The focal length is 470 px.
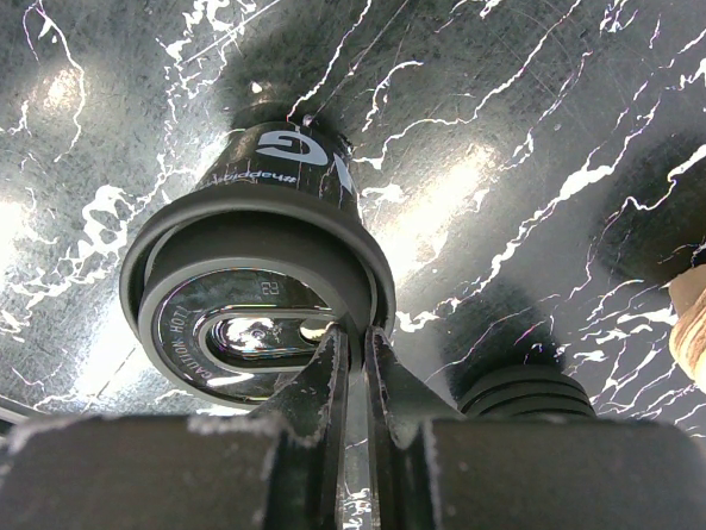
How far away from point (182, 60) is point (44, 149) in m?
0.09

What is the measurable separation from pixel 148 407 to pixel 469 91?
299 mm

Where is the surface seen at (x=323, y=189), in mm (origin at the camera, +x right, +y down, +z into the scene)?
(-9, -24, 148)

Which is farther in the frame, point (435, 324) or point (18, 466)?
point (435, 324)

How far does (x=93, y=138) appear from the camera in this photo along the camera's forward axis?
8.87 inches

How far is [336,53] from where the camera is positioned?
8.10 inches

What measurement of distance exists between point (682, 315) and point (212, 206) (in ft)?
0.87

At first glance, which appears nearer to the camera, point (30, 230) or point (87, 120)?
point (87, 120)

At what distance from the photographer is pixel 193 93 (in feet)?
0.70

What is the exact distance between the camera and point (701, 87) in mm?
216

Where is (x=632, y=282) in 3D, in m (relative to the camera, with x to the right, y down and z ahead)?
(0.171, 0.011, 0.280)

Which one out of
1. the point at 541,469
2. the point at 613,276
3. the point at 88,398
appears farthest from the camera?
the point at 88,398

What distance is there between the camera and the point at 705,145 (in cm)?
23.2

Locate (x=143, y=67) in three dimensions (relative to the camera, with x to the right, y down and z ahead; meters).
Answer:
(-0.093, -0.087, 0.208)

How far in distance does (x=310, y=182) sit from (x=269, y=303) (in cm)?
4.0

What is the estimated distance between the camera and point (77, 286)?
27.4 centimetres

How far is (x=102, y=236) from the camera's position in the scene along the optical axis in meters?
0.26

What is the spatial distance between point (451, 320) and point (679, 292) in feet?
0.44

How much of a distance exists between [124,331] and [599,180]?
0.958ft

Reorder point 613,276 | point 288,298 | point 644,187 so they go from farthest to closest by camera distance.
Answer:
point 613,276 → point 644,187 → point 288,298

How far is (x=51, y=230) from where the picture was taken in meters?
0.25

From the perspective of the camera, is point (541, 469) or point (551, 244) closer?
point (541, 469)

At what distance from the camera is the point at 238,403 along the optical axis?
0.535 feet
